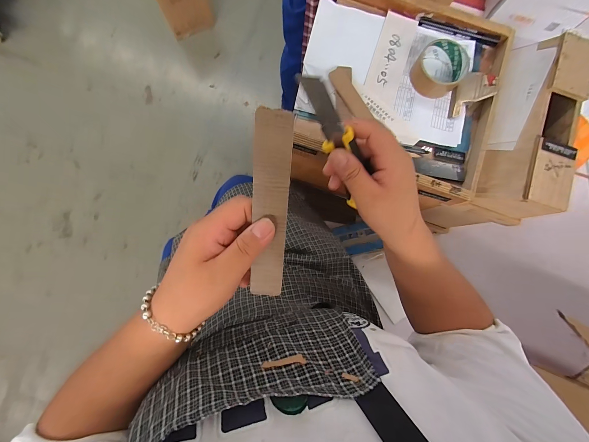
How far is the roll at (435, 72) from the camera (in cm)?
44.3
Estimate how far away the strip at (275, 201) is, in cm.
20.1
